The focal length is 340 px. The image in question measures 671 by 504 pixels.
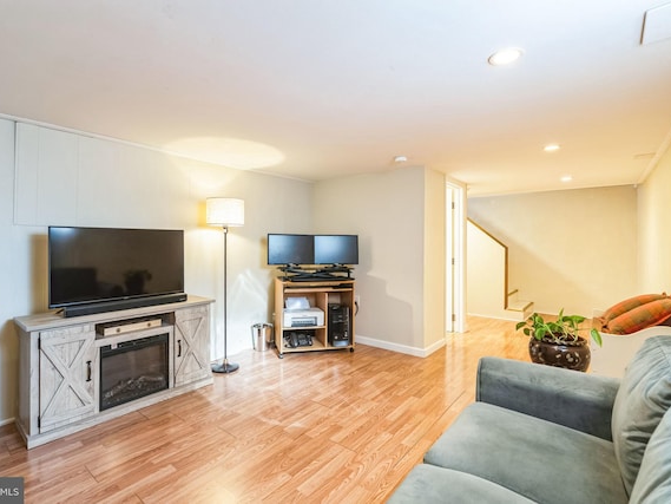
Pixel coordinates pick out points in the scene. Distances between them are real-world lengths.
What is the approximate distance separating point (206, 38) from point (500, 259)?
5.61 m

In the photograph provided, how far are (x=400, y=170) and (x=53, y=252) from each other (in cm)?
337

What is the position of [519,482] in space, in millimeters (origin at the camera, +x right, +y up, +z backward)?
(636, -800, -1200)

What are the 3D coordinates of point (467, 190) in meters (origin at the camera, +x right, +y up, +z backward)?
(2.03, 0.95, -5.30)

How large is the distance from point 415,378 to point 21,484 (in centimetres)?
289

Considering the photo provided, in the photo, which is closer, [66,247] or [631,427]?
[631,427]

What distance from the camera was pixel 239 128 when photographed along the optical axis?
98.6 inches

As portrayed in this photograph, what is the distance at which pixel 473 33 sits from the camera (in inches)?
56.5

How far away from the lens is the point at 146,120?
235 cm

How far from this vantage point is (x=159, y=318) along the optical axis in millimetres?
2765

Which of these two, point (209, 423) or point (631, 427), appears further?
point (209, 423)

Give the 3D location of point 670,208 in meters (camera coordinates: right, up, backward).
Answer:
(2.87, 0.38, -3.03)

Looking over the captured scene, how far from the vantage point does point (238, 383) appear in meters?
3.04

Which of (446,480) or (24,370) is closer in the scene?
(446,480)

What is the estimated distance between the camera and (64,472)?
1.82m

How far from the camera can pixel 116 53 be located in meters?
1.52

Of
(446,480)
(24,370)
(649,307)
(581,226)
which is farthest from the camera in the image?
(581,226)

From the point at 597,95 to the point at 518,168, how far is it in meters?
2.00

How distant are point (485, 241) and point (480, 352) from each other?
2.54 meters

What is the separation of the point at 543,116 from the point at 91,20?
2.60 metres

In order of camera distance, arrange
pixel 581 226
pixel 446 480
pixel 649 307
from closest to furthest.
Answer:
pixel 446 480 < pixel 649 307 < pixel 581 226

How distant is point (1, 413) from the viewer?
2258 mm

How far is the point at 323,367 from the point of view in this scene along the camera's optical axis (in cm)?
346
